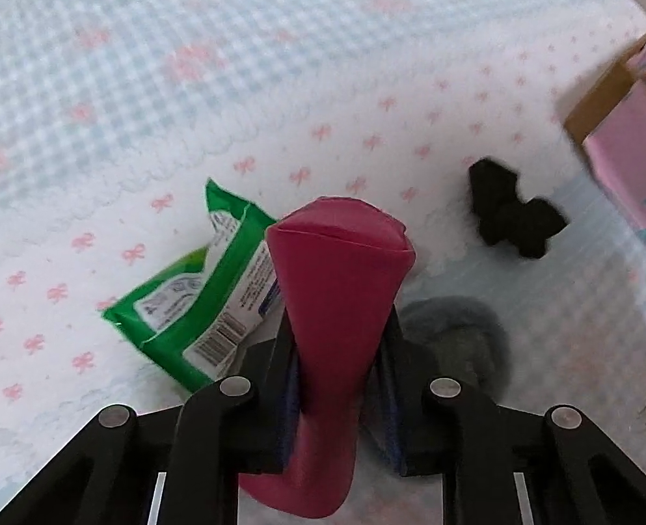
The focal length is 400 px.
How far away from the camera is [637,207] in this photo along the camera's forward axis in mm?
271

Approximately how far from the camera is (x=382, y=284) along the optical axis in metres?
0.09

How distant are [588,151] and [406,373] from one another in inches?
12.57

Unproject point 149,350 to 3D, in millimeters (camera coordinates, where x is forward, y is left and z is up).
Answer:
(177, 83, -44)

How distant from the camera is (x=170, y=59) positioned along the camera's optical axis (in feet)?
0.86

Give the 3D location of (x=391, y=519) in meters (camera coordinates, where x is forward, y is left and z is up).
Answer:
(0.193, -0.036, -0.148)

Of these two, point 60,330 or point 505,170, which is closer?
point 60,330

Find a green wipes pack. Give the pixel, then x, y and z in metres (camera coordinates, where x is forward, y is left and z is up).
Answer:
(197,306), at (0.183, 0.059, -0.021)

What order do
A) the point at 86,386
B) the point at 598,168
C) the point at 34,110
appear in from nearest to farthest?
the point at 86,386, the point at 34,110, the point at 598,168

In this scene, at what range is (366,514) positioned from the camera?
195 millimetres

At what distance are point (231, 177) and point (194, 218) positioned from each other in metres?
0.04

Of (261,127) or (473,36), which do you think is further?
(473,36)

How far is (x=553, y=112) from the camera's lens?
305 mm

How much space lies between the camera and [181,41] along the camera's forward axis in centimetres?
26.7

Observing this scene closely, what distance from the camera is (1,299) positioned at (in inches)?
7.73

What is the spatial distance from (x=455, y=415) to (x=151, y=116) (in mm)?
262

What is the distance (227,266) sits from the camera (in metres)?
0.19

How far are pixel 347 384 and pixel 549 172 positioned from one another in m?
0.27
